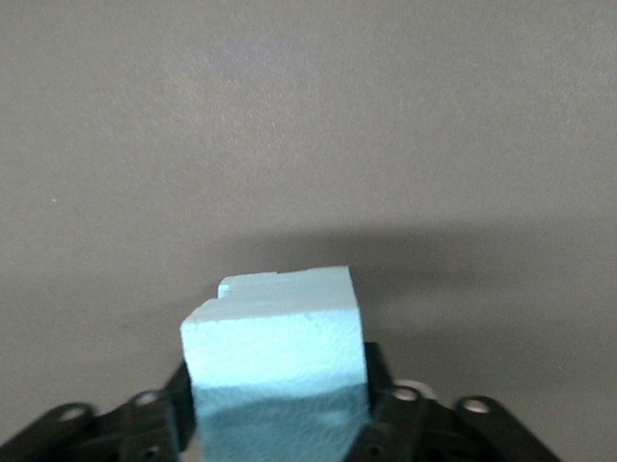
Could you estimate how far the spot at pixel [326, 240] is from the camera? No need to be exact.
~17cm.
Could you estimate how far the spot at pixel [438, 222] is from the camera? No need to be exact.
~17cm.
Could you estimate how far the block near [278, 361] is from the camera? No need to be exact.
~12cm.
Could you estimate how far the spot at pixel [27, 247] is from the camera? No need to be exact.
~18cm.
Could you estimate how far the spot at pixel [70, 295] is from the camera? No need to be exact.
~18cm.
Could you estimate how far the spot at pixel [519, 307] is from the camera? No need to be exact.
~18cm.
